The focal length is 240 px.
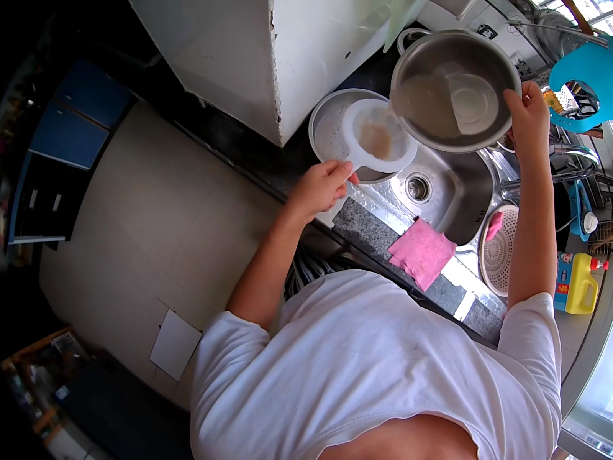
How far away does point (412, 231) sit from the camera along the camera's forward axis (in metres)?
0.517

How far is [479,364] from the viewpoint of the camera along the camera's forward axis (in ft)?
0.521

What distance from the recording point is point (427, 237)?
518mm

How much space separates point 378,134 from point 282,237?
0.856 feet

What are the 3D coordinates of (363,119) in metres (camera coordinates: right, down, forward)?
(0.099, -0.204, 0.393)

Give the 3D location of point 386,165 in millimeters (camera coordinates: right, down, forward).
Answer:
(129, -106, 361)

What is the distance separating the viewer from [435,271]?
0.522 m

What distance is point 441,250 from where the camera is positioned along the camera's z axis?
0.522 m

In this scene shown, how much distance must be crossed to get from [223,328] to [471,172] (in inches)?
33.52

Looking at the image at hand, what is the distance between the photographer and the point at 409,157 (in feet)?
1.222

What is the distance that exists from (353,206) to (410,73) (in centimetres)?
30.6

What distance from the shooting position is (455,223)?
698mm

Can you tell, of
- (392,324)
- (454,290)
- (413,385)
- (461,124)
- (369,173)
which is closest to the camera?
(413,385)

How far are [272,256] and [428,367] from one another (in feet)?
0.783

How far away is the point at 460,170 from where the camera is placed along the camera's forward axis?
693mm

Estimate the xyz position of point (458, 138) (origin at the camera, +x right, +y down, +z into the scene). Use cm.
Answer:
(25.3, -15.8, 31.7)

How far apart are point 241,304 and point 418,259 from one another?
0.415 metres

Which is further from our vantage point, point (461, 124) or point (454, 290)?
point (454, 290)

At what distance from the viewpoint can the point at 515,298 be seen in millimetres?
227

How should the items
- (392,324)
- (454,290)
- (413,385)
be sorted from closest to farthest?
(413,385) < (392,324) < (454,290)

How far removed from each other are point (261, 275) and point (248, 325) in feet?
0.252
